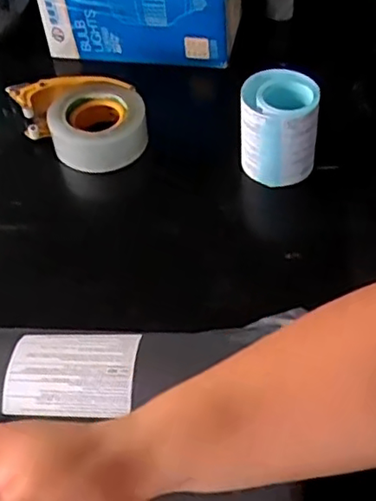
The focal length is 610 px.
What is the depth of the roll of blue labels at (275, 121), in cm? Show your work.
Endpoints: (279, 68), (279, 187)
Physical size ≈ 13.7 cm
Apparent size = 187 - 68 = 119 px
Distance from the camera = focal length * physical size / apparent size = 610 * 13.7 / 119 = 70.2 cm
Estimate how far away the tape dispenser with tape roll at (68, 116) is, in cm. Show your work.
Endpoints: (11, 98), (142, 98)
Physical size ≈ 16.2 cm
Apparent size = 142 - 11 = 131 px
Distance from the camera = focal length * physical size / apparent size = 610 * 16.2 / 131 = 75.4 cm
